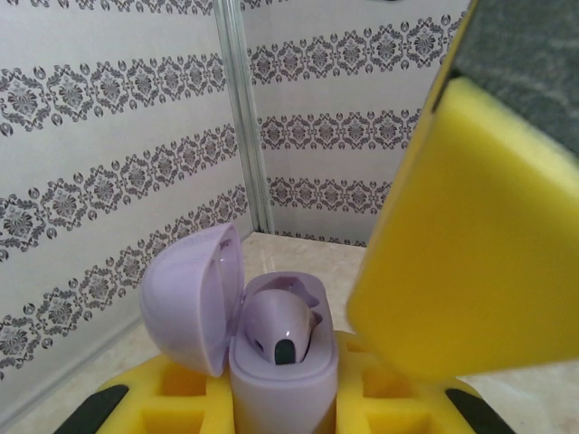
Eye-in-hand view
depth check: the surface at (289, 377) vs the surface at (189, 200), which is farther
The surface at (189, 200) is deeper.
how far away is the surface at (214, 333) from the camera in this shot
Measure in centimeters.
6.4 cm.
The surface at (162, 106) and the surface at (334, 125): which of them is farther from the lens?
It would be the surface at (334, 125).
